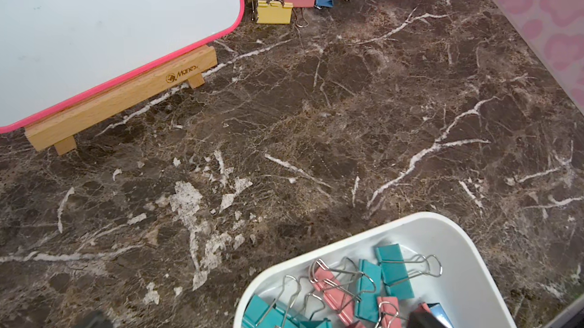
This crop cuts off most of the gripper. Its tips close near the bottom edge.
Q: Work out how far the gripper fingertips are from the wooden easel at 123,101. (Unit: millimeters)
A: My estimate: 258 mm.
